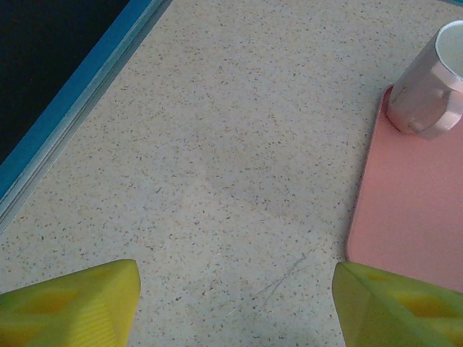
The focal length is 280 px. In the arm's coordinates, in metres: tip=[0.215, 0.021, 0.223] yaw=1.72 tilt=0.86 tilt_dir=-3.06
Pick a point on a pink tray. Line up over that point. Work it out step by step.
Pink tray: at (406, 233)
Going straight down, the gripper lands at: (221, 283)
Offset right in the picture ≈ 0.205 m
Offset up in the picture ≈ 0.054 m
Picture right, in the arm's axes = (cos(yaw), sin(yaw)) = (cos(1.72), sin(1.72)) = (-0.149, 0.989)
Picture up, in the arm's axes = (-sin(yaw), cos(yaw)) = (-0.989, -0.149)
Move = offset right × picture right + offset up × picture up = 0.205 × (-0.149, 0.989) + 0.054 × (-0.989, -0.149) = (-0.084, 0.195) m
New position = tip + move = (0.215, 0.021) + (-0.084, 0.195) = (0.131, 0.216) m
Length of the move = √((-0.084)² + 0.195²) = 0.212 m
Lined up to begin with (within 0.02 m)? 0.212 ≥ 0.02, so no
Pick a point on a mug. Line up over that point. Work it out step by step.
Mug: at (425, 105)
Going straight down, the gripper lands at: (221, 283)
Offset right in the picture ≈ 0.208 m
Offset up in the picture ≈ 0.175 m
Picture right, in the arm's axes = (cos(yaw), sin(yaw)) = (cos(1.72), sin(1.72)) = (-0.149, 0.989)
Picture up, in the arm's axes = (-sin(yaw), cos(yaw)) = (-0.989, -0.149)
Move = offset right × picture right + offset up × picture up = 0.208 × (-0.149, 0.989) + 0.175 × (-0.989, -0.149) = (-0.204, 0.180) m
New position = tip + move = (0.215, 0.021) + (-0.204, 0.180) = (0.011, 0.201) m
Length of the move = √((-0.204)² + 0.180²) = 0.272 m
Lined up to begin with (within 0.02 m)? 0.272 ≥ 0.02, so no
